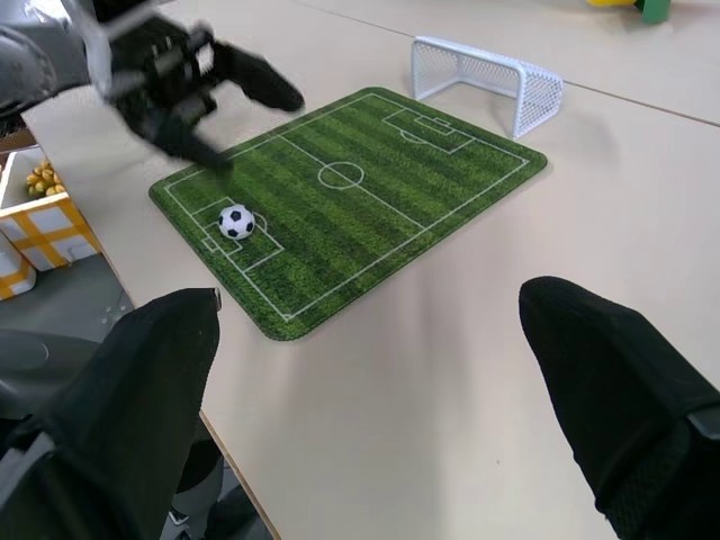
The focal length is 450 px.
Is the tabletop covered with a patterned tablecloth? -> No, the tabletop is bare.
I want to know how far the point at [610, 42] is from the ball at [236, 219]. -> 42.9 cm
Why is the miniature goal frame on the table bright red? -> It is white, not red.
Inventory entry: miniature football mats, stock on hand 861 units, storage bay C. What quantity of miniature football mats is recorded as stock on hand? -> The recorded stock on hand is 861 units.
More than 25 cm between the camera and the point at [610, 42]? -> yes
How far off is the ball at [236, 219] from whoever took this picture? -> 29.3 cm
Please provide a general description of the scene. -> A pale tabletop holds a green mat printed with field markings, together with several other objects. Dark gripper fingers appear at the lower left and right, and another dark robotic hand reaches in from the upper left. Beyond the table edge at the left, white containers with yellow-orange stripes are visible.
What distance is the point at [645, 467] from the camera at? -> 6.4 cm
